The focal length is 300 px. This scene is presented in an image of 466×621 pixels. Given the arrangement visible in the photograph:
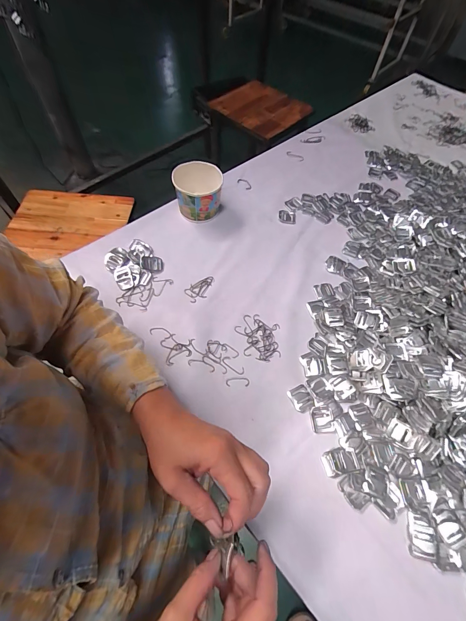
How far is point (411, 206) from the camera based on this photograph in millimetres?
623

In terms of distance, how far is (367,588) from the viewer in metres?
0.330

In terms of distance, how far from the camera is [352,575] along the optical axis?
1.096 feet

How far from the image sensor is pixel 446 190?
25.48 inches

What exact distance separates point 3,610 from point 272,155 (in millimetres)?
792

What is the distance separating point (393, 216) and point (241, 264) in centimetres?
33.8

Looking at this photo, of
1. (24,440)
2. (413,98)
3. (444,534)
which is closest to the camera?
(24,440)

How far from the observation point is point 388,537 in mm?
354

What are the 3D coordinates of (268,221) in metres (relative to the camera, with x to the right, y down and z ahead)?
(0.071, -0.178, 0.597)

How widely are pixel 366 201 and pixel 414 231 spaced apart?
12.1 cm

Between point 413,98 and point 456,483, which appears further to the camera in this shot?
point 413,98

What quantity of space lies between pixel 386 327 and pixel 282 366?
175 mm

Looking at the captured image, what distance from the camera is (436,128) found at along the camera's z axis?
789 mm

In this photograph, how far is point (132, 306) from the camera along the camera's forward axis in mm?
487

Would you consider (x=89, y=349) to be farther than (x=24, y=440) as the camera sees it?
Yes

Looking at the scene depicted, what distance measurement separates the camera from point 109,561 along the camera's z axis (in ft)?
0.953

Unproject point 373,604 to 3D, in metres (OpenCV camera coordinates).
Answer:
(0.152, 0.319, 0.323)

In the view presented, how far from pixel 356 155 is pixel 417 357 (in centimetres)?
52.4

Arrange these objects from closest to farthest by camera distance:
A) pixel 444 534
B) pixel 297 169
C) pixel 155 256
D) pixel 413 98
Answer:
1. pixel 444 534
2. pixel 155 256
3. pixel 297 169
4. pixel 413 98

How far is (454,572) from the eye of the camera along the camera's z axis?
33.9 centimetres

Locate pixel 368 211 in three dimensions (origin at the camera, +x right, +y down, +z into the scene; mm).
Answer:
(280, -206, 616)

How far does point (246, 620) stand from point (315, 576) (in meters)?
0.172

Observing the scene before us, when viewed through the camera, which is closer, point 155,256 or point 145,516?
point 145,516
